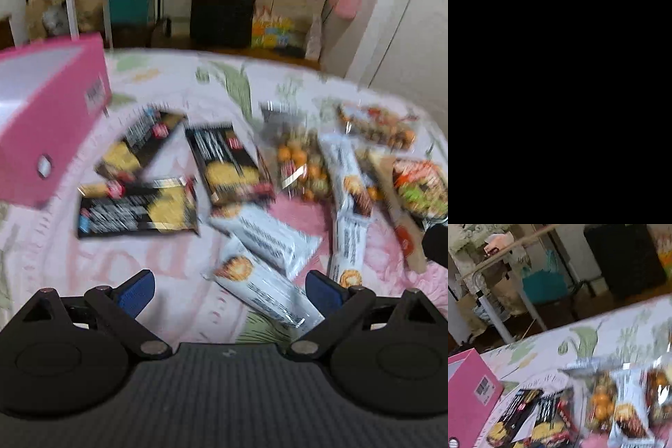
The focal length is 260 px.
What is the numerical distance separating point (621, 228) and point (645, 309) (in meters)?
1.11

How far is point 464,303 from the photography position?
1.98 metres

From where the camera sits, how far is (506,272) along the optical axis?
4.845ft

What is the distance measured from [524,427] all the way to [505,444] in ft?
0.14

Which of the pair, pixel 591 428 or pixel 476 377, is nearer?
pixel 591 428

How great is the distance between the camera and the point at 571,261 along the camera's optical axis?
182.6 cm

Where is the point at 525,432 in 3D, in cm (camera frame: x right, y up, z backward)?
(-5.8, -14.6, -39.1)

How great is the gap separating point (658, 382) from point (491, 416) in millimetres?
335

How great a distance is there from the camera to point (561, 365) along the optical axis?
1.618ft

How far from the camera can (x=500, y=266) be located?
183.3cm

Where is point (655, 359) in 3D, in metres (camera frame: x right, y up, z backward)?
(0.139, -0.033, -0.370)

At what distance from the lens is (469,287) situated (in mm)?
1627

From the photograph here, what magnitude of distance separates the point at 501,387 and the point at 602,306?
50.76 inches

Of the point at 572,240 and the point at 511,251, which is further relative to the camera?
the point at 572,240

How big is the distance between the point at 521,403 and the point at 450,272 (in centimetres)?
195.6

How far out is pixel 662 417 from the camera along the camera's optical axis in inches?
10.33

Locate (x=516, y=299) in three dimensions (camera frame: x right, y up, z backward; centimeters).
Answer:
(-29.6, 24.6, -176.8)

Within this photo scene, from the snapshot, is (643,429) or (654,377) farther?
(654,377)

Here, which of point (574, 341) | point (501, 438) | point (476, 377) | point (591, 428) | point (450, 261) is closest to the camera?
point (591, 428)

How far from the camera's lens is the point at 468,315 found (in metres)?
2.03

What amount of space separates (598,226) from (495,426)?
1365 millimetres

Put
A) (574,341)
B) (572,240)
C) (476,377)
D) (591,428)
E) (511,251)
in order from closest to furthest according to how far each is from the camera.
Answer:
1. (591,428)
2. (476,377)
3. (574,341)
4. (511,251)
5. (572,240)

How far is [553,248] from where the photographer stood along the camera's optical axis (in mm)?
1735
